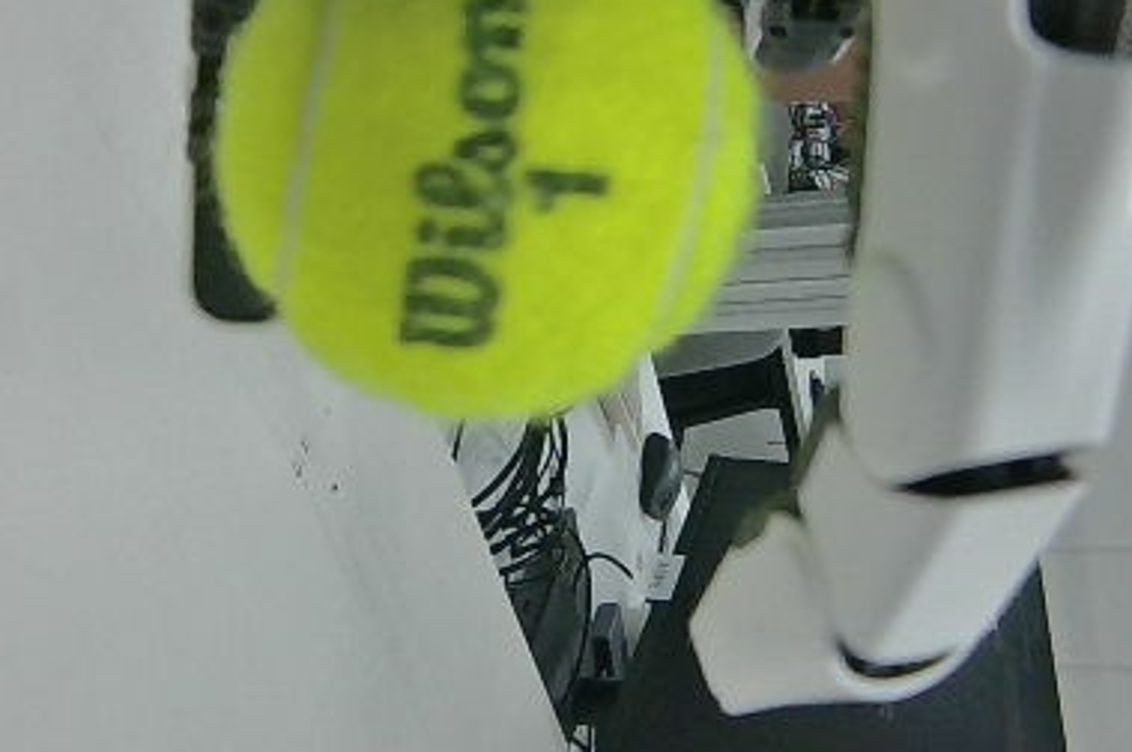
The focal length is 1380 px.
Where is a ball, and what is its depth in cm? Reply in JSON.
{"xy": [488, 150], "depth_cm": 10.7}
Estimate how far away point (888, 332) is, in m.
0.093
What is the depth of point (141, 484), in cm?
48.9
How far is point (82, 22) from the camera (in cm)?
46.1
